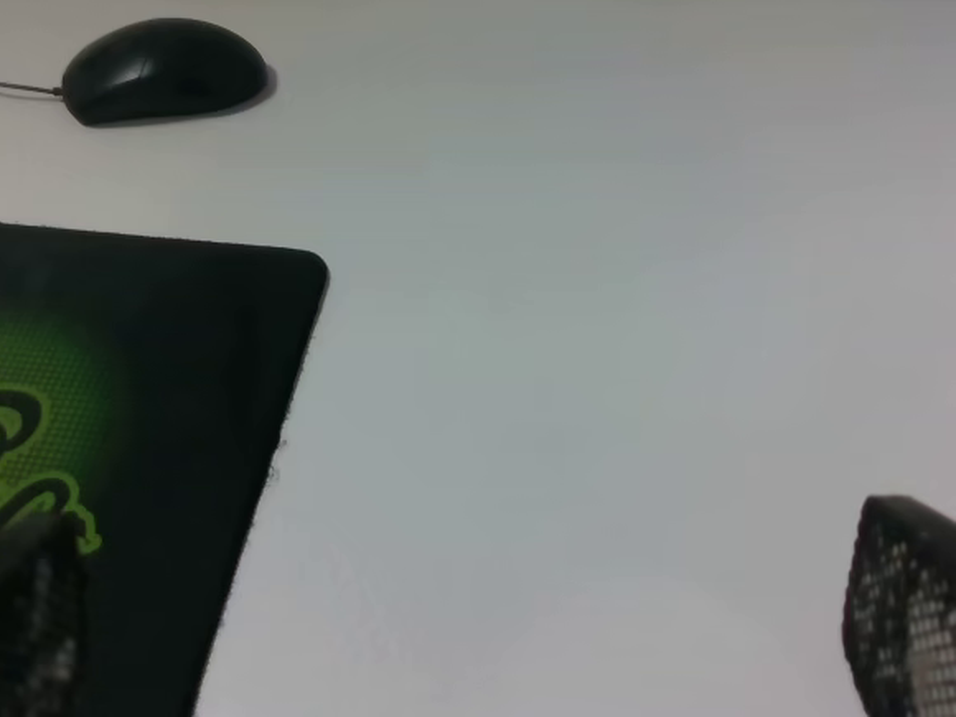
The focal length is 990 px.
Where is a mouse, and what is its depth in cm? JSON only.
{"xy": [155, 66], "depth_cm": 54.2}
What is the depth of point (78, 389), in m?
0.45
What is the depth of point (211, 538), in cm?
40.0
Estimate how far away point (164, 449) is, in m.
0.43
